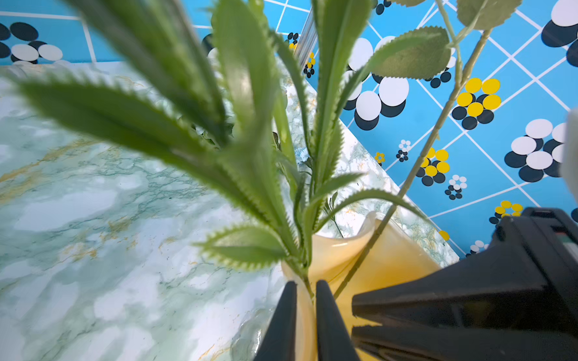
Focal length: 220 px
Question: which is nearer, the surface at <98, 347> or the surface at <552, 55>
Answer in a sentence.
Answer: Pretty sure it's the surface at <98, 347>.

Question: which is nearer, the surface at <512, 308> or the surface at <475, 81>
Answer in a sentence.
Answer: Pretty sure it's the surface at <512, 308>.

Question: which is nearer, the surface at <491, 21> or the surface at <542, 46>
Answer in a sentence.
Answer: Pretty sure it's the surface at <491, 21>.

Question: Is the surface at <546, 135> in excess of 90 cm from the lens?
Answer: No

